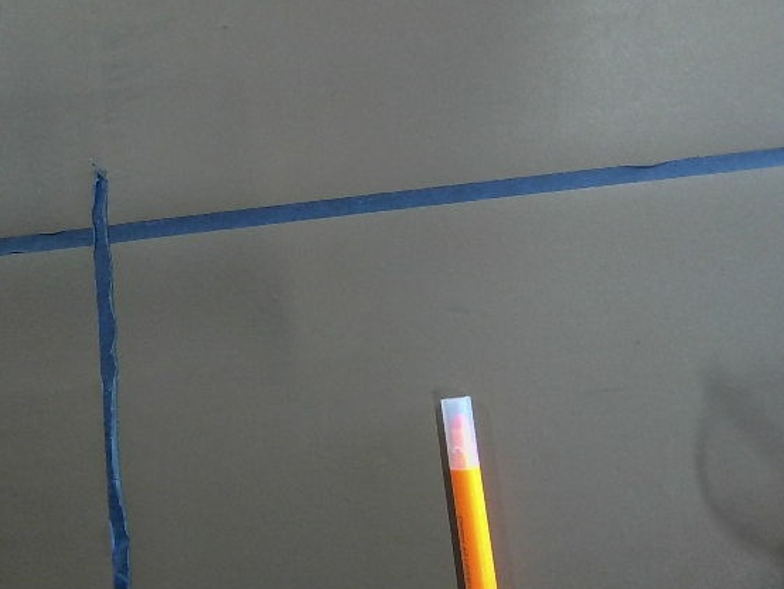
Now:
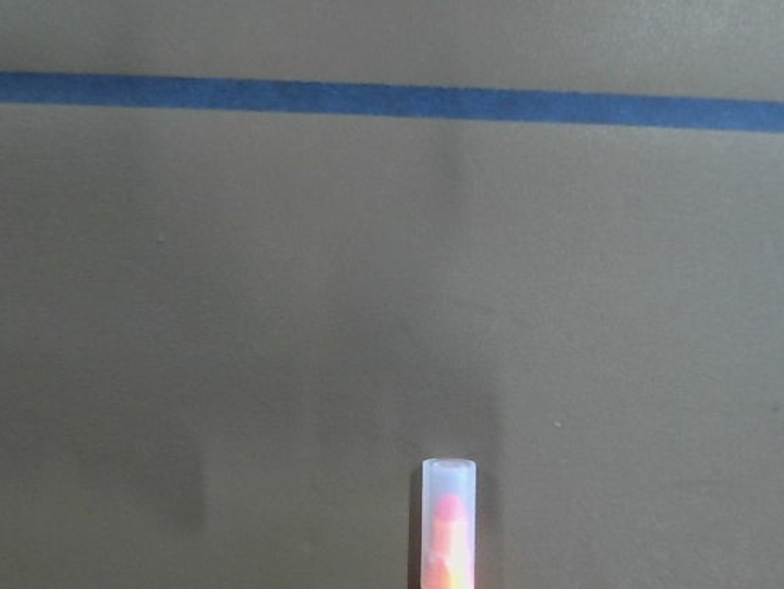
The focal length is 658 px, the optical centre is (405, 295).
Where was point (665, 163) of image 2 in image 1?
[553, 212]
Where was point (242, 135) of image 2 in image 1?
[313, 233]
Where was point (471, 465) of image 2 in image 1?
[468, 398]
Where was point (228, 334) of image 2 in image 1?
[321, 345]
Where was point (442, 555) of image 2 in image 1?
[458, 447]
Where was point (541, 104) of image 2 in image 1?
[477, 189]
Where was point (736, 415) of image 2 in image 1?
[614, 348]
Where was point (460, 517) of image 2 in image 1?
[465, 425]
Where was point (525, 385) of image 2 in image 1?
[492, 349]
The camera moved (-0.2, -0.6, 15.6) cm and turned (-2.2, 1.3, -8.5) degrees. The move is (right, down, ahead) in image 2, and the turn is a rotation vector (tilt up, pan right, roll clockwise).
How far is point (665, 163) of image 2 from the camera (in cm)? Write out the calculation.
In image 1: (553, 212)
Lens distortion: small
Corrected for the turn = (553, 212) rotated by (2.2, -1.3, 8.5) degrees = (551, 209)
Parallax in x = 551 - 665 = -114 px
Pixels from centre = 551 - 405 = 146 px
Depth = (focal length * move right - pixels from centre * move ahead) / parallax = (658 * (-0.2) - 146 * 15.6) / (-114) = (-131.6 - 2277.6) / (-114) = -2409.2 / (-114) = 21.1 cm
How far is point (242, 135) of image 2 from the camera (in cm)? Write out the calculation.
In image 1: (313, 233)
Lens distortion: small
Corrected for the turn = (313, 233) rotated by (2.2, -1.3, 8.5) degrees = (309, 193)
Parallax in x = 309 - 242 = 67 px
Pixels from centre = 309 - 405 = -96 px
Depth = (focal length * move right - pixels from centre * move ahead) / parallax = (658 * (-0.2) - (-96) * 15.6) / 67 = (-131.6 - (-1497.6)) / 67 = 1366 / 67 = 20.4 cm
